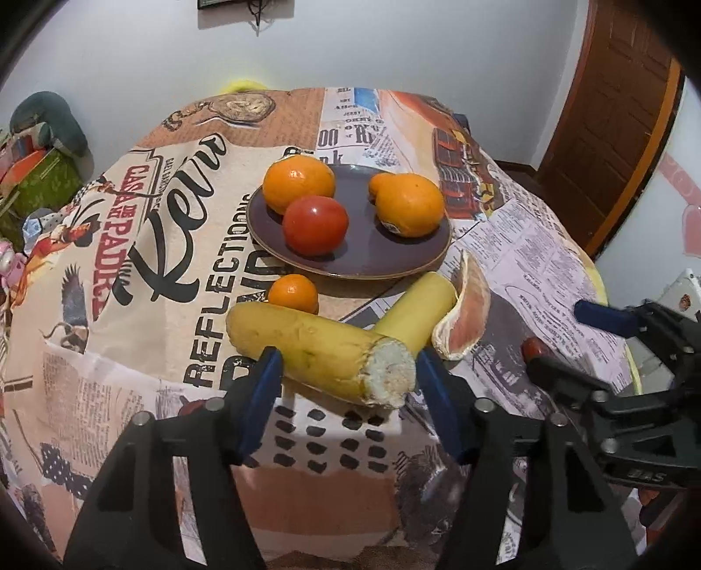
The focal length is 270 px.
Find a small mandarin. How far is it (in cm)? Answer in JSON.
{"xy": [293, 293], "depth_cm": 17.0}
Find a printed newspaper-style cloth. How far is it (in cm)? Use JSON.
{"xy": [131, 307], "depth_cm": 16.3}
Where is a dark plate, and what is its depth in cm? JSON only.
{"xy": [394, 259], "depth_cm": 21.9}
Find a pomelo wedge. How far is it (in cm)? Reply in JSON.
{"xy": [466, 314], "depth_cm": 16.1}
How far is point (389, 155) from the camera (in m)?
0.35
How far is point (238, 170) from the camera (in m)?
0.30
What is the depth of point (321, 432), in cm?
13.8
